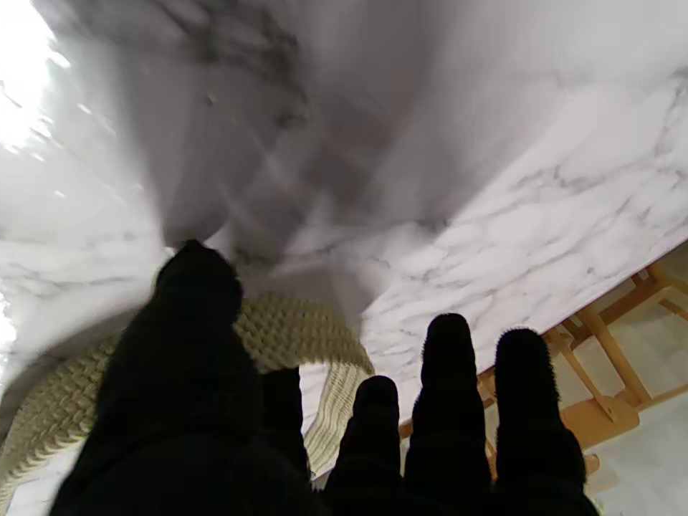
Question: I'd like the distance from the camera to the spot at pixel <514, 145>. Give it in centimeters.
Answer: 14.2 centimeters.

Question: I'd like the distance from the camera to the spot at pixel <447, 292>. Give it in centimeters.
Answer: 22.5 centimeters.

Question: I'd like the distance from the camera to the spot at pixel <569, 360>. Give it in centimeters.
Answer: 55.7 centimeters.

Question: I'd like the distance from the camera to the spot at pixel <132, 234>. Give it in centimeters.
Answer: 10.9 centimeters.

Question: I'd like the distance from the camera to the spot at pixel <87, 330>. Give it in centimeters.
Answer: 13.2 centimeters.

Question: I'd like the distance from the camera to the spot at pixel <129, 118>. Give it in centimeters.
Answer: 8.6 centimeters.

